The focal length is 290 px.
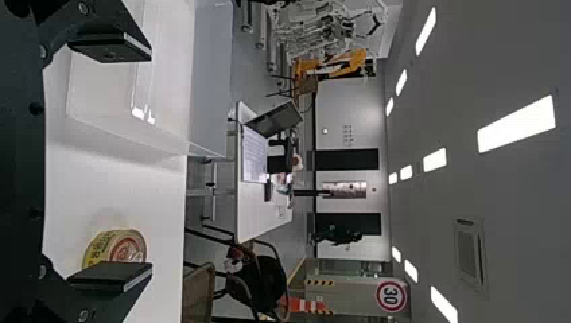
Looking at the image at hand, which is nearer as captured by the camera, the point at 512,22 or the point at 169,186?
the point at 169,186

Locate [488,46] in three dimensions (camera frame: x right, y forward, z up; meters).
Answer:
(2.196, 3.200, 1.261)

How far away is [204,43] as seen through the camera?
608mm

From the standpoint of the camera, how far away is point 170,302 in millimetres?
517

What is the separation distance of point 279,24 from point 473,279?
4.43 meters

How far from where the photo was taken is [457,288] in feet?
12.85

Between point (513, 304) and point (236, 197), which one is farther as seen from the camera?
point (513, 304)

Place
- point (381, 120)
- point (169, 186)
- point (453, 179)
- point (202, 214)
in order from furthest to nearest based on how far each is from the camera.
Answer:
point (381, 120), point (453, 179), point (202, 214), point (169, 186)

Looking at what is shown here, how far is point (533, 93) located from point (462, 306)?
279.4cm

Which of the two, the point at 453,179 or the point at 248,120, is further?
the point at 453,179

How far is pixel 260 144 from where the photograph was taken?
1.47 m

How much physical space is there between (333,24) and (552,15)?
2.44m

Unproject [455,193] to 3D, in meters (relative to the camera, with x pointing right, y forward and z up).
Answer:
(2.251, 3.932, -0.445)

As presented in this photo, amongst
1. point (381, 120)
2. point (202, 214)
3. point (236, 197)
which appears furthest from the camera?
point (381, 120)

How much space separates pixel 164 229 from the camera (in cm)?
50.9

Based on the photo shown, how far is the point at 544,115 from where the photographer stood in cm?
233.7

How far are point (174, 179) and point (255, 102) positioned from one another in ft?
11.12

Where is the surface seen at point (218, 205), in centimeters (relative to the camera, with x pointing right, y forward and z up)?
(-61.0, 252.6, -38.9)

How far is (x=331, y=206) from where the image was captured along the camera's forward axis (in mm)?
7366

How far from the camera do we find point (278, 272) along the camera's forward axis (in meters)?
1.66

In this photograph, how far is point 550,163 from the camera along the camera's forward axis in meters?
2.29

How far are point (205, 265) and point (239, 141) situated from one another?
690 mm

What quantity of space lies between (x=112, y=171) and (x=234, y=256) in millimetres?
1429
